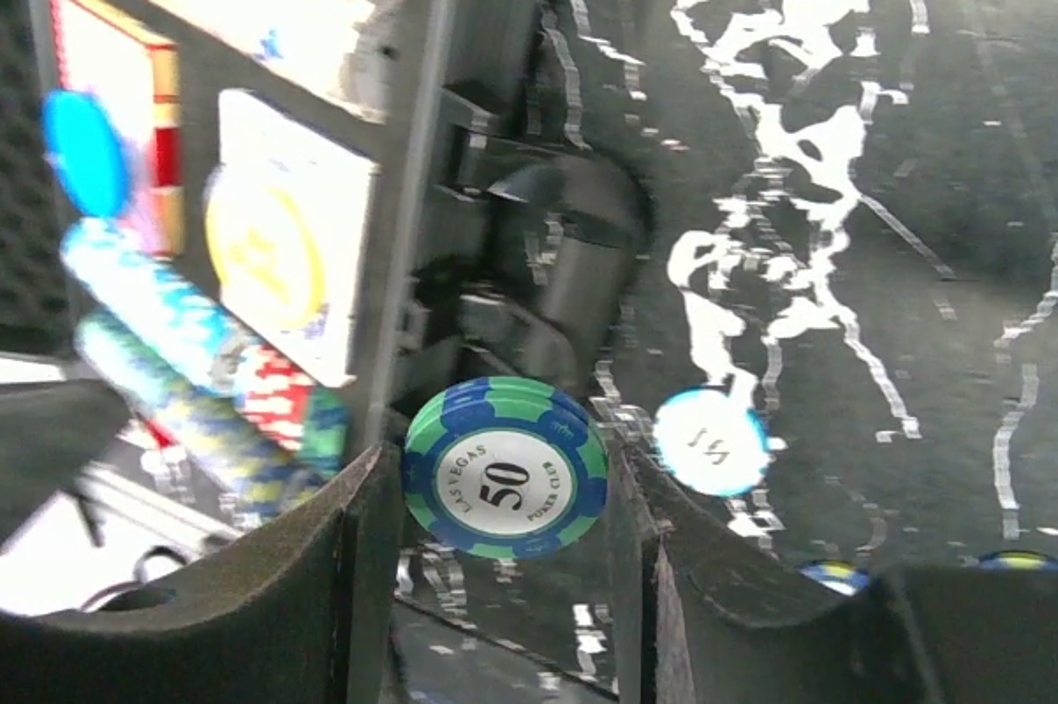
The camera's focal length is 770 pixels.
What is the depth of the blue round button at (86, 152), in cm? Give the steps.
Real size ≈ 4.9 cm
Edge pixels: (64, 91), (111, 218)
Size in pixels = √((111 - 64)² + (218 - 91)²) = 135 px
Distance from the camera = focal length × real size / size in pixels = 770 × 4.9 / 135 = 27.9 cm
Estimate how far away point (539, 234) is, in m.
0.274
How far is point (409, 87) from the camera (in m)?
0.218
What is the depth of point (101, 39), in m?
0.286
